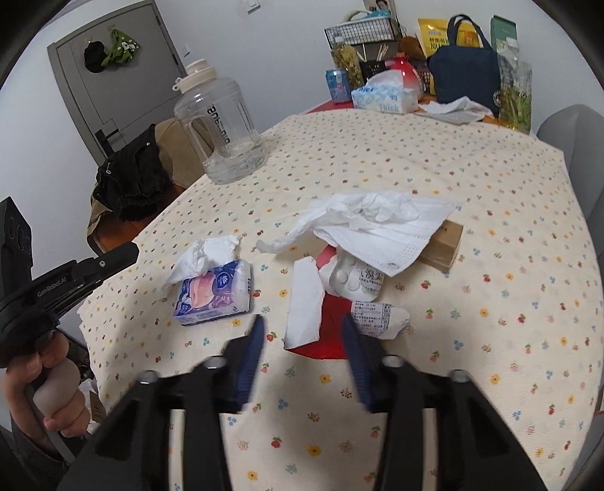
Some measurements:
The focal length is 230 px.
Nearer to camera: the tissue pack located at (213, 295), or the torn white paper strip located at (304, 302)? torn white paper strip
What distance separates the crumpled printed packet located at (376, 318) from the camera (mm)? 152
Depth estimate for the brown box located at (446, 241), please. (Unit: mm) 139
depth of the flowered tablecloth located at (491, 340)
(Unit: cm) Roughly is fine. 11
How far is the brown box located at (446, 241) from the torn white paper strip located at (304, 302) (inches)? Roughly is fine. 4
